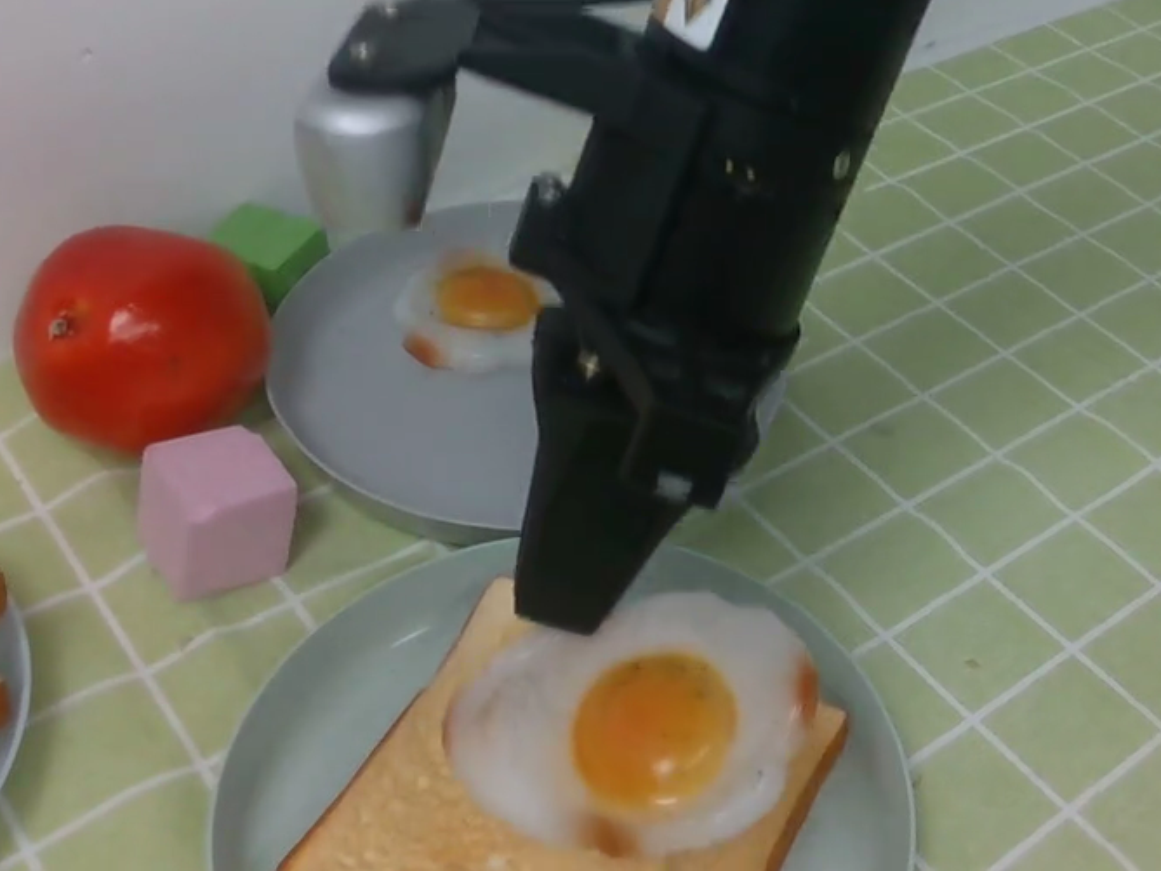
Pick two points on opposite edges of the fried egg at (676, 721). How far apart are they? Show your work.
Real size ≈ 10.4 cm
Edge pixels: (464, 784), (818, 680)
Apparent size = √((818 − 464)² + (784 − 680)²) = 369 px
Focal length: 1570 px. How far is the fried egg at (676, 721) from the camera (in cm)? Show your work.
Depth = focal length × real size ÷ apparent size = 1570 × 10.4 ÷ 369 = 44.2 cm
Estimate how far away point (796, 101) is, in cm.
33.6
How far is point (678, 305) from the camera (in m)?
0.352
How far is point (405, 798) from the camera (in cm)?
41.6
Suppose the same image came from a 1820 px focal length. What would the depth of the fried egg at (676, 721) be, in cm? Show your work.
Depth = focal length × real size ÷ apparent size = 1820 × 10.4 ÷ 369 = 51.3 cm
